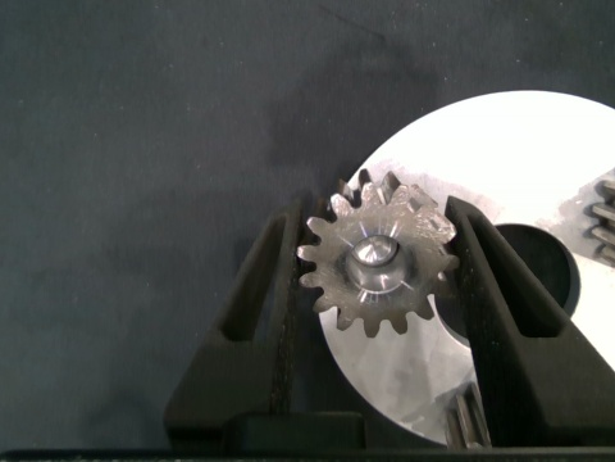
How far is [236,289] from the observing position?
0.290 feet

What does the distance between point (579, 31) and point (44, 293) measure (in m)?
0.230

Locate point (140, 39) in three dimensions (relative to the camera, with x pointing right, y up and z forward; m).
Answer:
(-0.060, 0.069, 0.153)

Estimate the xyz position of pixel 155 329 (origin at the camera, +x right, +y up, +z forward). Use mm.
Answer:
(-65, -42, 182)

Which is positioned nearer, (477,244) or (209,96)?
(477,244)

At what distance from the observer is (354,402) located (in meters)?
0.173

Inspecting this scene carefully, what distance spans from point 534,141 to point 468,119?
0.023m

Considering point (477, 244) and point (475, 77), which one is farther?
point (475, 77)

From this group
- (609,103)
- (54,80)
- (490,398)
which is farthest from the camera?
(54,80)

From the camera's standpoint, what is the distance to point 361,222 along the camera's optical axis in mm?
98

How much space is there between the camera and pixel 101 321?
186mm

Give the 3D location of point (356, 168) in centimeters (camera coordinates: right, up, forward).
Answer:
(1.8, 2.3, 15.1)

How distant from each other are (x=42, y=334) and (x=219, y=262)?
9.3cm

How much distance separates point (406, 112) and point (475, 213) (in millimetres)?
52

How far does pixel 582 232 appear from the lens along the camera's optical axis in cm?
13.6

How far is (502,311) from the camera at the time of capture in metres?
0.079

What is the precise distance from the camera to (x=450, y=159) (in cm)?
13.7

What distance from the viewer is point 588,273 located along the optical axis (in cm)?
14.0

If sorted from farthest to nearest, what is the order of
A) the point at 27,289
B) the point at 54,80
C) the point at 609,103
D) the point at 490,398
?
1. the point at 27,289
2. the point at 54,80
3. the point at 609,103
4. the point at 490,398

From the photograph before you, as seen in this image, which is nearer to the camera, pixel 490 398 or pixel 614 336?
pixel 490 398

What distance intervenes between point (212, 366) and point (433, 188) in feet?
0.319

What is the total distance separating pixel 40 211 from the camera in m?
0.178

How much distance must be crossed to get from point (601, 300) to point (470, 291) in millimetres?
82
